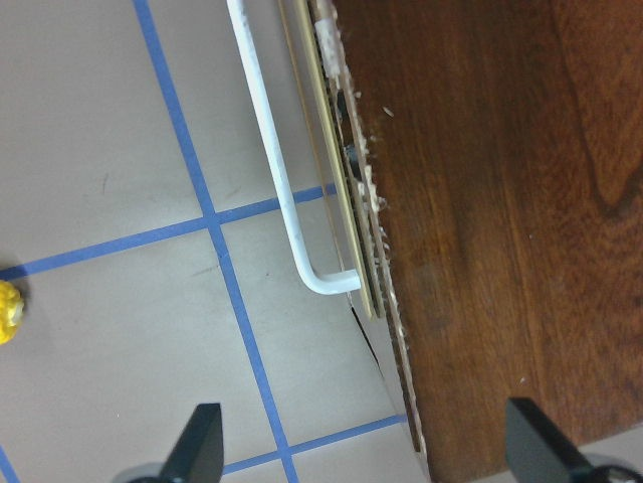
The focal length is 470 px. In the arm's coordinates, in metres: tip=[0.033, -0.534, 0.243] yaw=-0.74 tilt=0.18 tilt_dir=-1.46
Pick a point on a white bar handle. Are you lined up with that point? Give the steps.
White bar handle: at (340, 282)
Where the gripper would land: (301, 245)
Offset right in the picture ≈ 0.009 m
Offset up in the picture ≈ 0.016 m, after correcting for the viewing angle (in raw pixels, the point is below the landing spot)
Picture right, in the arm's axes = (cos(yaw), sin(yaw)) = (cos(-0.74), sin(-0.74)) = (0.738, -0.674)
Picture up, in the arm's axes = (-sin(yaw), cos(yaw)) = (0.674, 0.738)
Move = offset right × picture right + offset up × picture up = 0.009 × (0.738, -0.674) + 0.016 × (0.674, 0.738) = (0.017, 0.006) m
New position = tip + move = (0.033, -0.534) + (0.017, 0.006) = (0.050, -0.528) m
Distance to move = √(0.017² + 0.006²) = 0.018 m
Lined up (within 0.02 m)? 0.018 < 0.02, so yes
